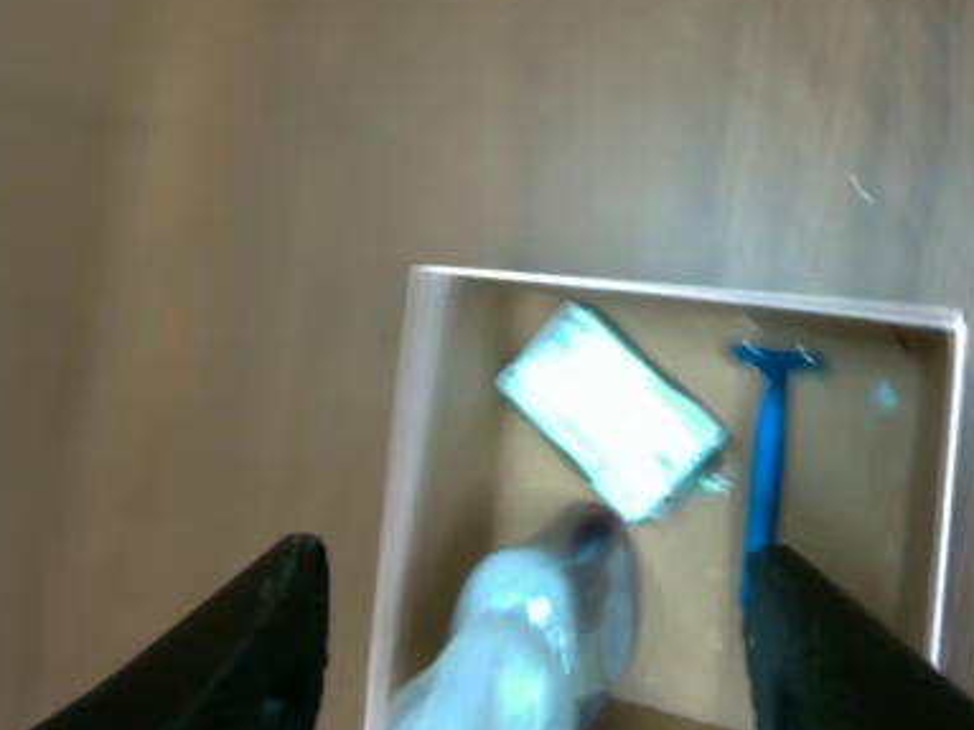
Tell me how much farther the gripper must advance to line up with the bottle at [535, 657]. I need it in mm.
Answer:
121
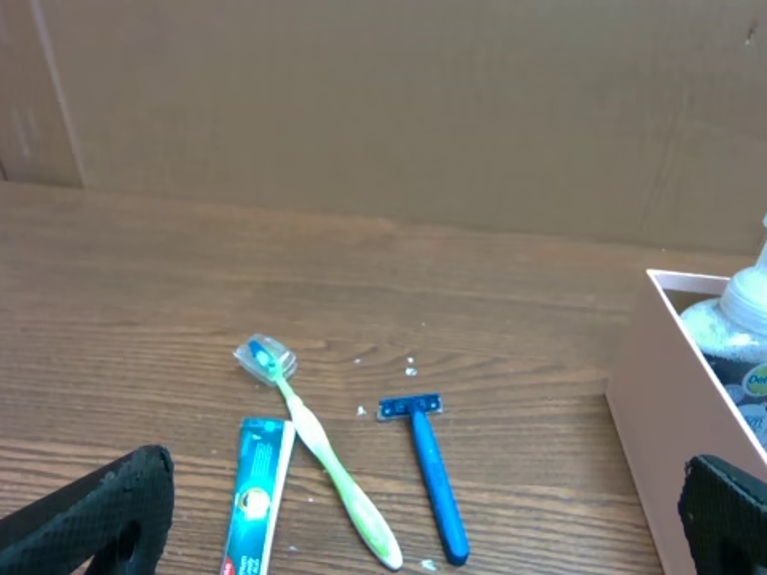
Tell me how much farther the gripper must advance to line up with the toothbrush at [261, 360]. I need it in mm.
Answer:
220
